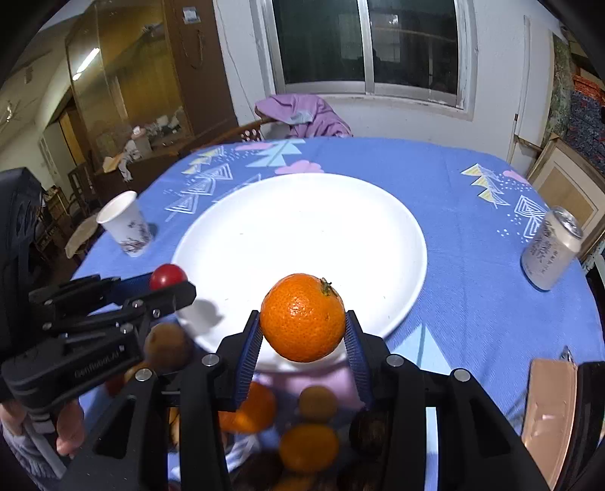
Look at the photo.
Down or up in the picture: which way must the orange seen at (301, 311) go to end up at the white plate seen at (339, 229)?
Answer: up
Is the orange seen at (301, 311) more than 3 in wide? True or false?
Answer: false
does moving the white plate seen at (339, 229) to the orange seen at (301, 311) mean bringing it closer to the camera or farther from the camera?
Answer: closer
